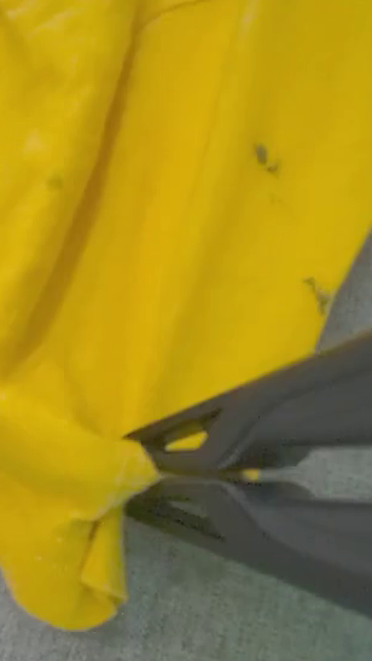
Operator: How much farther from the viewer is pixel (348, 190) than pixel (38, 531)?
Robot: around 0.047 m
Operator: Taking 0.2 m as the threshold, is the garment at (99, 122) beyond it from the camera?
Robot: no
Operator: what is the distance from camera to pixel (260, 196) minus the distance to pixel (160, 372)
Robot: around 0.022 m
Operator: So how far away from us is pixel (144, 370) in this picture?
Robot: around 0.117 m
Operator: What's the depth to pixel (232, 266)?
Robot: around 0.129 m
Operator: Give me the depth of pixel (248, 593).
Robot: around 0.102 m
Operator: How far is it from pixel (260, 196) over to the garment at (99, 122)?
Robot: around 0.038 m
